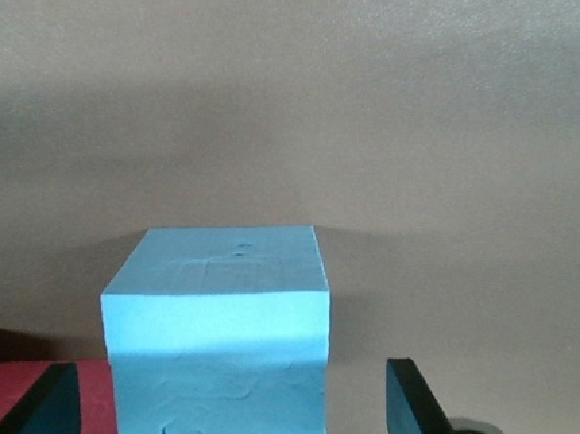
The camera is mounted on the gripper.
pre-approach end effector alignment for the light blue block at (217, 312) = 3 millimetres left, 27 millimetres up
